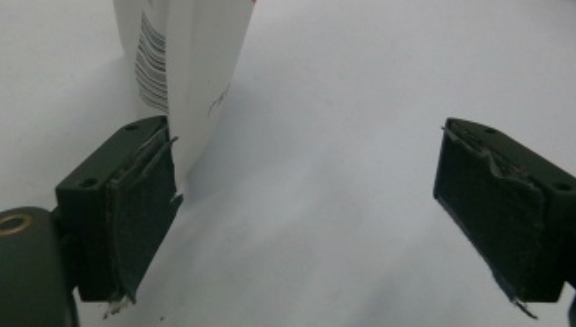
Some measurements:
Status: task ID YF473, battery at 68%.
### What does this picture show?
Two black gripper jaws with worn pads are above a plain white surface, with a white item bearing a barcode near the left jaw.

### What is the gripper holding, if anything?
The gripper isn't holding anything between its jaws.

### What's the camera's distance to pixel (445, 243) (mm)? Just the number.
137

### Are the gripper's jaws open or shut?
Wide open

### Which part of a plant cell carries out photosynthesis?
The chloroplast

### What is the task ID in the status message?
YF473

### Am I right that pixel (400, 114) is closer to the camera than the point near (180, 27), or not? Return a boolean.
False

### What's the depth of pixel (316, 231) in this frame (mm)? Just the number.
130

